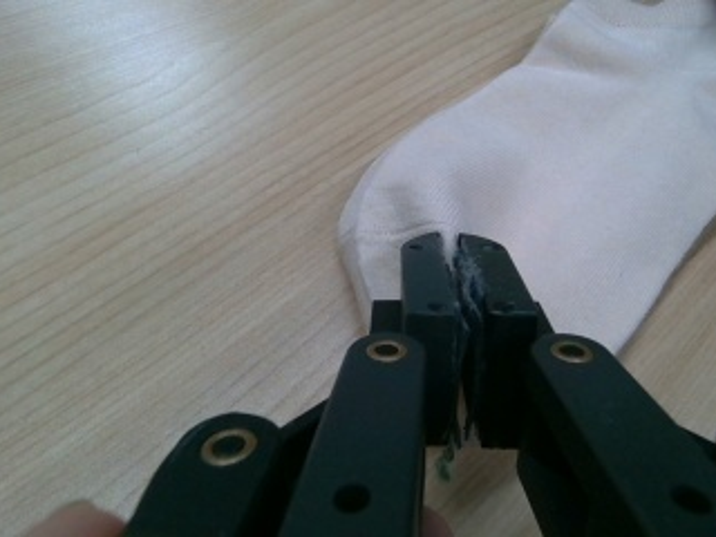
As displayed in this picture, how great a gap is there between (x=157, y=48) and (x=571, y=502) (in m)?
0.19

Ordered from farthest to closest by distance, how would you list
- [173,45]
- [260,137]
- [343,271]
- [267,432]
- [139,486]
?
[173,45], [260,137], [343,271], [139,486], [267,432]

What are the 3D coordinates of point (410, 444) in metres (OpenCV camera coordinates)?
(0.006, 0.020, 0.056)

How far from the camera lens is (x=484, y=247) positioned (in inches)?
3.89

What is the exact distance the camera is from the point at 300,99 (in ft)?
0.55

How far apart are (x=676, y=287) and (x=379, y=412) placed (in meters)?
0.10

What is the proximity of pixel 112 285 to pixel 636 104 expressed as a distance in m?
0.17

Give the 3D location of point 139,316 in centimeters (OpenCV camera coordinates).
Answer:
(-5.4, 1.2, 12.7)

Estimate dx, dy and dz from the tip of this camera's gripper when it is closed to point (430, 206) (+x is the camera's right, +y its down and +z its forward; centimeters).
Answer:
(-0.2, -2.2, 0.2)

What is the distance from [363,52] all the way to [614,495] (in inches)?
6.64

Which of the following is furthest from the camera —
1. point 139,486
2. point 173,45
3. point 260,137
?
point 173,45

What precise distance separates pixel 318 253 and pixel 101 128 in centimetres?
8.4

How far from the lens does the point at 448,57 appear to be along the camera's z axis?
0.584 ft

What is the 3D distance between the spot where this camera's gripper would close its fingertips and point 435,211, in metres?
0.02

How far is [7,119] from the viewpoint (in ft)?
0.53

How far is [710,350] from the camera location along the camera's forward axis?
120 mm

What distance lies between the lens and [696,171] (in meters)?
0.14

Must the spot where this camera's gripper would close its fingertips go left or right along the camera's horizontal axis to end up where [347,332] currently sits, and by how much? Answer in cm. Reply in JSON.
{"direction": "left", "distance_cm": 2.2}

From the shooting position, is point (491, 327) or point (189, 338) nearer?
point (491, 327)

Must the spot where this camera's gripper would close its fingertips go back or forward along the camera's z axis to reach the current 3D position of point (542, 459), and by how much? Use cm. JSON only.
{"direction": "back", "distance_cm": 4.3}

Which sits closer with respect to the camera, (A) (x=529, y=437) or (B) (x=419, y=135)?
(A) (x=529, y=437)

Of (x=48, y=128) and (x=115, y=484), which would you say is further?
(x=48, y=128)

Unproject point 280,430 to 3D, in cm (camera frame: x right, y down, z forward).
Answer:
(-1.0, 2.2, 6.7)

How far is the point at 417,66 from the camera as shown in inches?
6.90

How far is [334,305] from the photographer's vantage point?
12.7 cm

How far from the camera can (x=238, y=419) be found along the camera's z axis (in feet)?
0.21

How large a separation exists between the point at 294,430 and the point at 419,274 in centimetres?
3.7
